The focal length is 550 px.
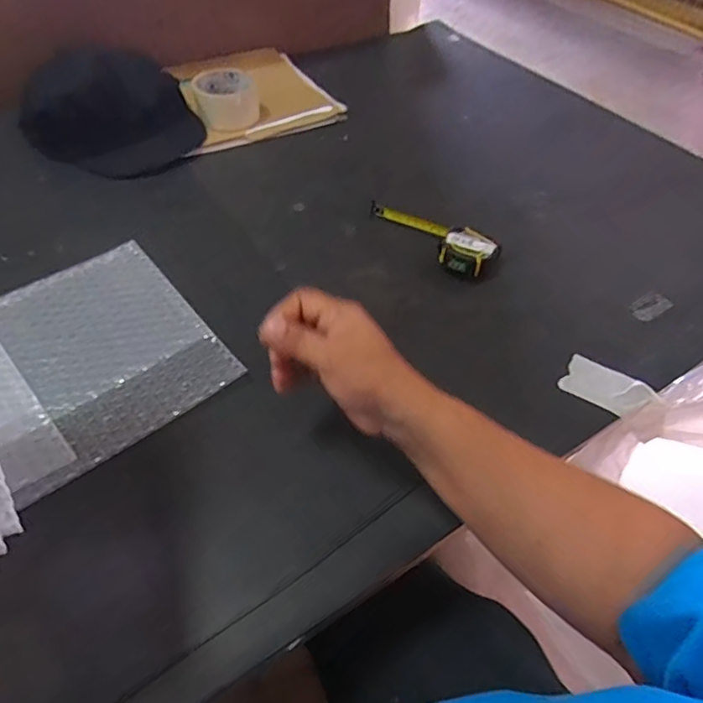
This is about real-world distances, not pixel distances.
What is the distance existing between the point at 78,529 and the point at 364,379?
0.800 ft

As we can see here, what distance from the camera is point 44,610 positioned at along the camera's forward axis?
369 mm

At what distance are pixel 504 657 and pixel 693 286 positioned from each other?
62.6 centimetres

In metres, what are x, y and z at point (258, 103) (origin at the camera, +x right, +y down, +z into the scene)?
(-0.134, -0.357, 0.792)

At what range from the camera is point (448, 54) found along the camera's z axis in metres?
0.92

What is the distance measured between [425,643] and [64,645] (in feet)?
1.16

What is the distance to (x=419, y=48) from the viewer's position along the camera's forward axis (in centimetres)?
96.8

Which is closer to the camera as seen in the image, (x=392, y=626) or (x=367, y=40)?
(x=392, y=626)

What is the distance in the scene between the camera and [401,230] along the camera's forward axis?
2.075ft

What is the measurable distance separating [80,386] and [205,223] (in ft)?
0.80

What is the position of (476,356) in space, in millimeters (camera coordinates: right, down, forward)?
(121, 4, 530)

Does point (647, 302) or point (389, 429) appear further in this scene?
point (647, 302)

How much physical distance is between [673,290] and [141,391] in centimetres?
80.1

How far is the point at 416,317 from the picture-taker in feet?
1.80

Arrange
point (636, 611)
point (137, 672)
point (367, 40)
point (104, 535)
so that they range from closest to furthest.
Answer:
1. point (636, 611)
2. point (137, 672)
3. point (104, 535)
4. point (367, 40)

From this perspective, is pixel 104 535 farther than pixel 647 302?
No

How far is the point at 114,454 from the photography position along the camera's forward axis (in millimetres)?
434

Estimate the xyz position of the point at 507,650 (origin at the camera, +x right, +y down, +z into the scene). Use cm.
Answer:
(15.2, 29.2, 53.8)

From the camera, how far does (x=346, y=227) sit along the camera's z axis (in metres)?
0.63

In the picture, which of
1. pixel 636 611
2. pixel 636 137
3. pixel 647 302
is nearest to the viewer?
pixel 636 611

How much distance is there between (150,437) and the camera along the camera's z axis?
44.3 cm

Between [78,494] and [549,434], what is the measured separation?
411 millimetres

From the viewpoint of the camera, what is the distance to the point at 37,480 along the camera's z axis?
1.363 feet
